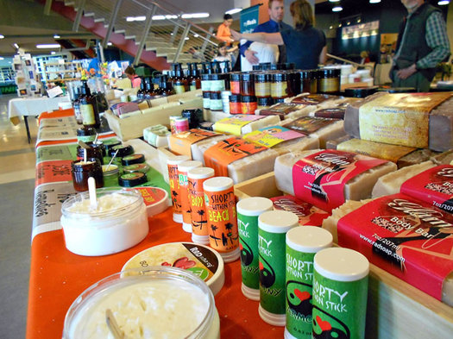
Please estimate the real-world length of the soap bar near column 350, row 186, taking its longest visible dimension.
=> close to 11.4 centimetres
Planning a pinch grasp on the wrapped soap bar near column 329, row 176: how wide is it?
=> I'd estimate 5.8 centimetres.
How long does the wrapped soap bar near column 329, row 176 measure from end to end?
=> 11.6 centimetres.
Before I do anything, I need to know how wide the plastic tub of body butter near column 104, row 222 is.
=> 8.8 centimetres, roughly.
